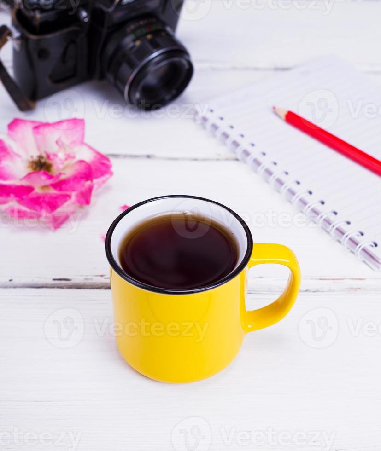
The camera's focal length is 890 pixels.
- How far into the scene is the mug handle at [285, 297], counting from the camera?
- about 0.525 m
- How far into the scene is the camera lens at [147, 63], counting from the camera?
- about 0.730 m
- How far into the scene is the black rim of mug at [173, 291], counting from the camera?
- about 0.474 m
- How far into the scene is the yellow enamel mug at [195, 311], counting from the camera?
- about 0.486 m
- How far into the scene is the white interior of mug at [179, 208], counting from the camera?
- about 0.538 m
- How far into the scene is the surface at [200, 127], counting from the camera?
- about 0.750 m
- farther from camera: the surface at [327, 27] or the surface at [378, 202]?
- the surface at [327, 27]
- Measure the straight-line distance from the yellow enamel mug at [195, 311] to the white interior of mug at [179, 208].
- about 0.078 m
